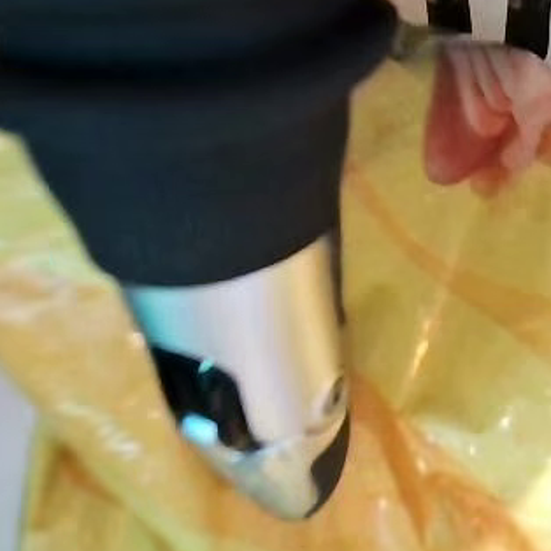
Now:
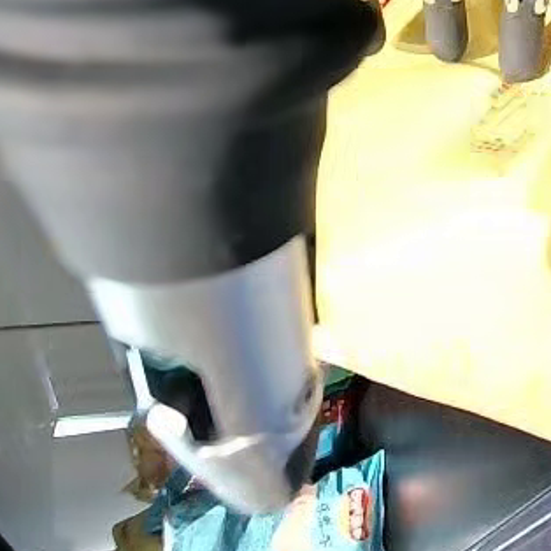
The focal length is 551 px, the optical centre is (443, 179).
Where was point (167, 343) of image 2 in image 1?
on the gripper
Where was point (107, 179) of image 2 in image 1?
moved
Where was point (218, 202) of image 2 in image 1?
on the gripper
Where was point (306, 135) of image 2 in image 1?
on the gripper
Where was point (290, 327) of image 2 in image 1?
on the gripper
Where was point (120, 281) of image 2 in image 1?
on the gripper
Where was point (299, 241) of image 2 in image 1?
on the gripper
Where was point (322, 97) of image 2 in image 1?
on the gripper
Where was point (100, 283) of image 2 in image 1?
on the gripper
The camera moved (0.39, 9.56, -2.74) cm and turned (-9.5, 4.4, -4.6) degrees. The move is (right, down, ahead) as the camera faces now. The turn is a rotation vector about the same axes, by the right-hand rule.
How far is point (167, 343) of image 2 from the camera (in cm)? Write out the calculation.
Same point in image 1: it moves with the camera, so can't triangulate
Depth by eye ≈ 7.2 cm
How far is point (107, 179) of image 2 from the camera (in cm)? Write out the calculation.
Same point in image 1: it moved, so can't triangulate
Depth by eye ≈ 5.7 cm
